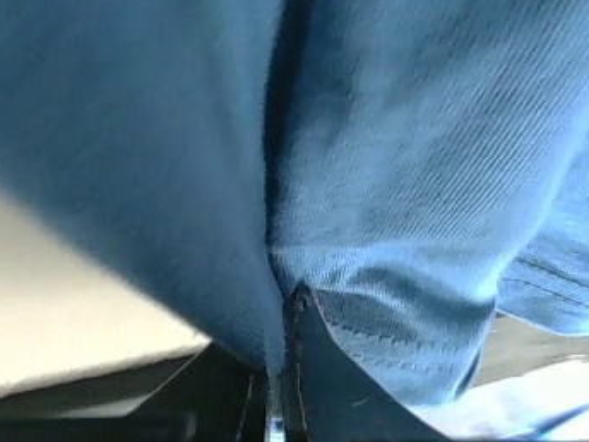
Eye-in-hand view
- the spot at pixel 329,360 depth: 3.8 in
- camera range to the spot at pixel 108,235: 4.7 in
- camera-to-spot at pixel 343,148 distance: 4.7 in
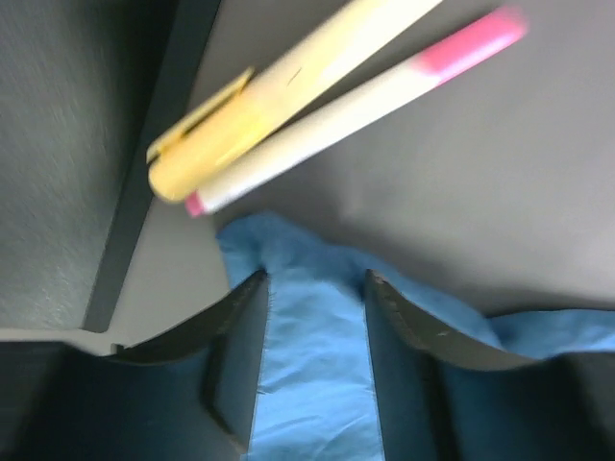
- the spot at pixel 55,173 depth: 4.9 in
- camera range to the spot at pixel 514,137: 5.9 in
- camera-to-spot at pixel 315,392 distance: 8.3 in
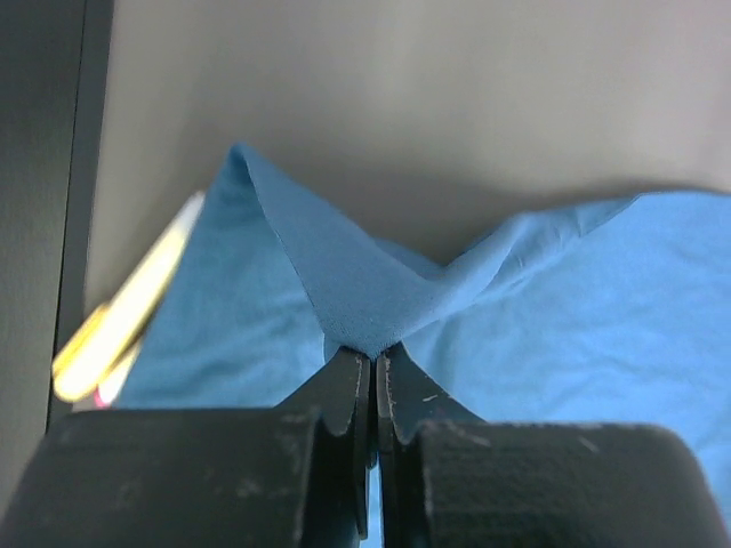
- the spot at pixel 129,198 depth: 8.4 in
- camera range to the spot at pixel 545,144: 10.2 in
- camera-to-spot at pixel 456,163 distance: 9.8 in
